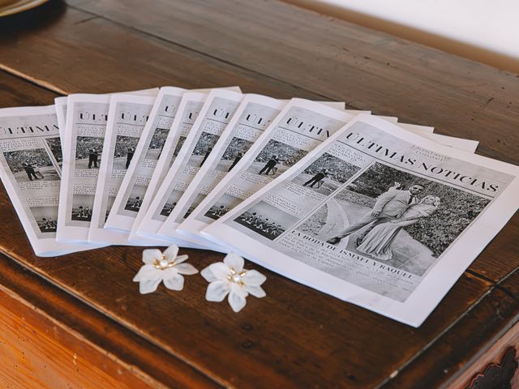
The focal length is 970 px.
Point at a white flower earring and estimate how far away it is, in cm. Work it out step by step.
Location: (163, 270)
Edge pixels: (133, 279), (191, 265)
Size in pixels = sqrt((191 - 133)^2 + (279 - 265)^2) = 60 px
Physical size: about 4.9 cm
Depth = focal length * physical size / size in pixels = 970 * 4.9 / 60 = 79.2 cm
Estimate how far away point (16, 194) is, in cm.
87.0
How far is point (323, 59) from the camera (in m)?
1.161
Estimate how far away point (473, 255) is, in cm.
81.7
